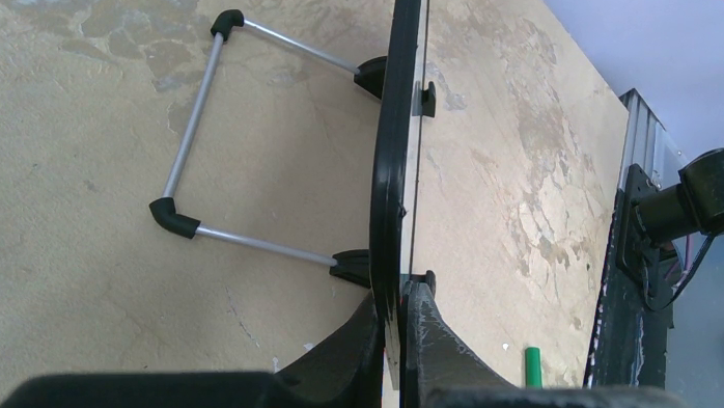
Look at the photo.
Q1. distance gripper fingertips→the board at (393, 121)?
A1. Estimated at 78 mm.

